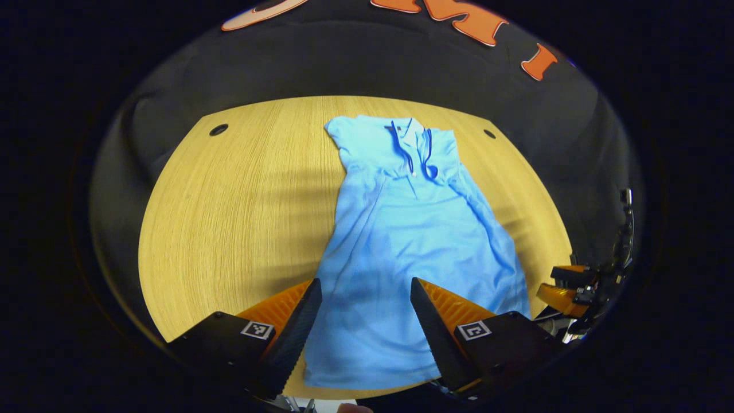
Checking: how far is the surface at (x=275, y=261) from the wooden counter located at (x=229, y=218)?
A. 0.040 metres
B. 0.024 metres
C. 0.066 metres
D. 0.109 metres
-> D
Which has the lower depth value, the surface at (x=483, y=160) or the wooden counter located at (x=229, y=218)?
A. the wooden counter located at (x=229, y=218)
B. the surface at (x=483, y=160)
-> A
Work out how far the surface at (x=327, y=175) is from the camera's viewpoint.
A. 0.284 metres
B. 0.160 metres
-> A
